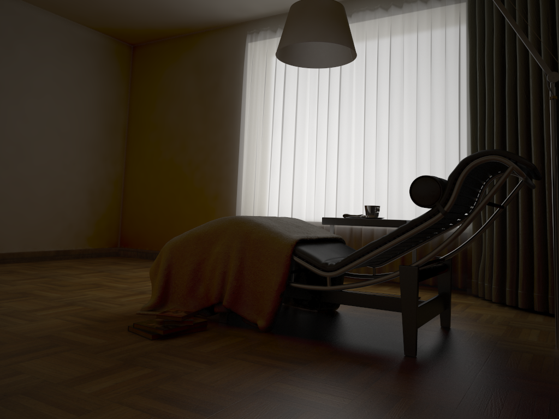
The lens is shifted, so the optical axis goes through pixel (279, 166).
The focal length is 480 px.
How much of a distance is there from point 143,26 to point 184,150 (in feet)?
4.57

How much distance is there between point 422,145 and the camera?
3.77 metres

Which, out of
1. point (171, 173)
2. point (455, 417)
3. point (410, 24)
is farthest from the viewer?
point (171, 173)

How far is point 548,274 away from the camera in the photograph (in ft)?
9.07

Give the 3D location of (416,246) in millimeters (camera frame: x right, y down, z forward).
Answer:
(697, 409, 2457)

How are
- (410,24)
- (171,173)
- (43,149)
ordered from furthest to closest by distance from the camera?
(171,173)
(43,149)
(410,24)

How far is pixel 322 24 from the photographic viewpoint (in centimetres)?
250

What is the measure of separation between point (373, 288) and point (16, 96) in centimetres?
365

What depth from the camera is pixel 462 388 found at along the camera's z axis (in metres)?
1.51

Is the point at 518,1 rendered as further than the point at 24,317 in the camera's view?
Yes

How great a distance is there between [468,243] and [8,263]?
399cm

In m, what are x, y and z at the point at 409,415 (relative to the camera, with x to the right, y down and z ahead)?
(0.35, 0.67, 1.29)

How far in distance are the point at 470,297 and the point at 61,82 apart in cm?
427

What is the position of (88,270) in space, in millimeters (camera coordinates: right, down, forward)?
(-1619, 887, 4079)

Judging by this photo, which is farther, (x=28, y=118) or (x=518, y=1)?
(x=28, y=118)

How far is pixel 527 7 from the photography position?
3.06 meters

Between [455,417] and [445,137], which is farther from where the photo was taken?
[445,137]

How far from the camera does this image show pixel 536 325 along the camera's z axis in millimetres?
2478

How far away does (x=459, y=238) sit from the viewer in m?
3.53

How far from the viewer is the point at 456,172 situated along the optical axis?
1.86 m

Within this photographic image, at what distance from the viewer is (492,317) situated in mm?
2653

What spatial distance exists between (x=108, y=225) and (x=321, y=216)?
8.53 feet

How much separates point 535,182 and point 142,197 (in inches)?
156
